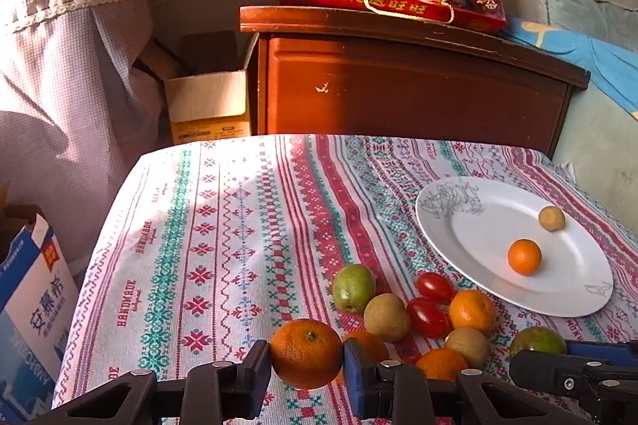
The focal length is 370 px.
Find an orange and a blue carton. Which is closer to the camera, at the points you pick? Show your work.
Orange: at (304, 349), depth ≈ 13.8 cm
Blue carton: at (3, 358), depth ≈ 30.9 cm
Depths: 13.8 < 30.9
Answer: orange
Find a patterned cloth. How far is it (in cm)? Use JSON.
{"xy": [224, 241], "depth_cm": 28.5}
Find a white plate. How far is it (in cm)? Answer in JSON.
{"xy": [470, 219], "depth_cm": 32.5}
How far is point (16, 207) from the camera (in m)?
0.398
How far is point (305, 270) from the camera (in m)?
0.265
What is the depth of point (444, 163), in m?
0.415
